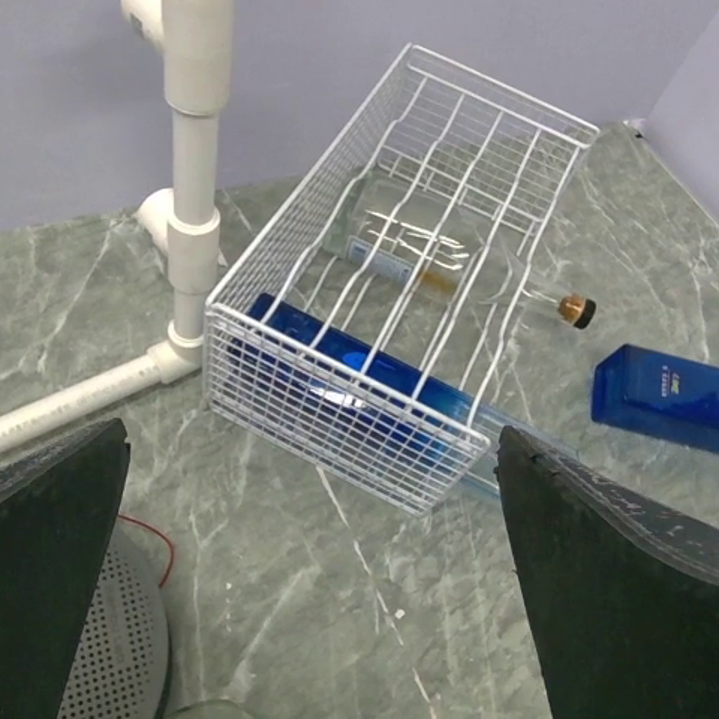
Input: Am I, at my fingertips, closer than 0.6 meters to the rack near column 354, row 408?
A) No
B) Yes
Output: B
